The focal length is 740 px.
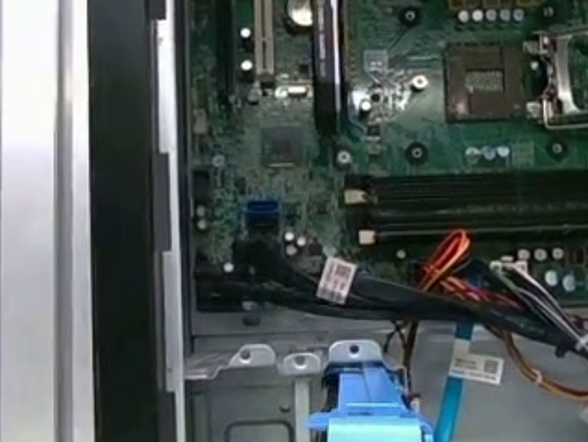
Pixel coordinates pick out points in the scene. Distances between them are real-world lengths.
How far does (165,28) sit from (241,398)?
0.715 feet

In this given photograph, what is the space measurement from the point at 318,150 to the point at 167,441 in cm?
20.2

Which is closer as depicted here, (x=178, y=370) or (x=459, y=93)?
(x=178, y=370)

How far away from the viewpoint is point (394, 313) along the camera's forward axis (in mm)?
318

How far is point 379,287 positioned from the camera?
0.31 meters

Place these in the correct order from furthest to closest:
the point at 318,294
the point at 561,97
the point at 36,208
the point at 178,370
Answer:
1. the point at 36,208
2. the point at 561,97
3. the point at 318,294
4. the point at 178,370

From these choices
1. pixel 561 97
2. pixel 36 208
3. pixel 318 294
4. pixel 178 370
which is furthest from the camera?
pixel 36 208

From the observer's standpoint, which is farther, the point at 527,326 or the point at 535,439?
the point at 535,439

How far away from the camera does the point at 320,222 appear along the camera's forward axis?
38.8cm

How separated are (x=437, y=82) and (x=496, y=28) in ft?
0.14

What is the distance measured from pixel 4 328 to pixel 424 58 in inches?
10.73

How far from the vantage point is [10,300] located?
16.11 inches

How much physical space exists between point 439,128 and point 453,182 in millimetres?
31

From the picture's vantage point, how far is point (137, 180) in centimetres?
23.4

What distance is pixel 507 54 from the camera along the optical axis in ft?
1.29

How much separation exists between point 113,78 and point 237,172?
0.16m

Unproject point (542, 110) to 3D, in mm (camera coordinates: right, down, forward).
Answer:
(132, -59, 388)

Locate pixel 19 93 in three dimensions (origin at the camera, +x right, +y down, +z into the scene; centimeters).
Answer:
(-15.4, -7.1, 42.1)

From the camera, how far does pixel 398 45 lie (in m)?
0.40

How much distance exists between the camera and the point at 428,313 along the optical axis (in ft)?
1.04

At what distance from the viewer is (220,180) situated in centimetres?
39.2

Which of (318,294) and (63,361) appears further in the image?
(63,361)

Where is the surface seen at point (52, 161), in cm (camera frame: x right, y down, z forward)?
(-13.4, -3.3, 41.7)
